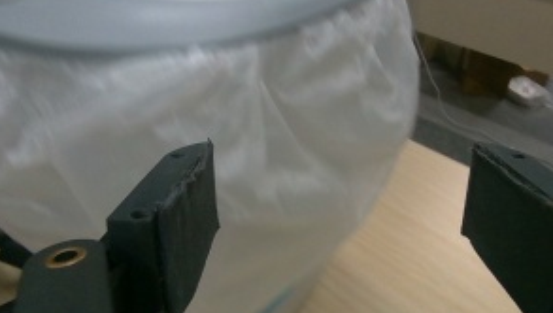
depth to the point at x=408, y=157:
47.4 cm.
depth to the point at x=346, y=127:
18.0 cm.
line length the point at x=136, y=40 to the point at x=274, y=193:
7.6 cm.
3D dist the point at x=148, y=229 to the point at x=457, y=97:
196.9 cm.
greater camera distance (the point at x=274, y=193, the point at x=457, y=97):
The point at x=457, y=97.
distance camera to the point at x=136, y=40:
13.3 cm.
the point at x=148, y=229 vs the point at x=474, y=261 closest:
The point at x=148, y=229.
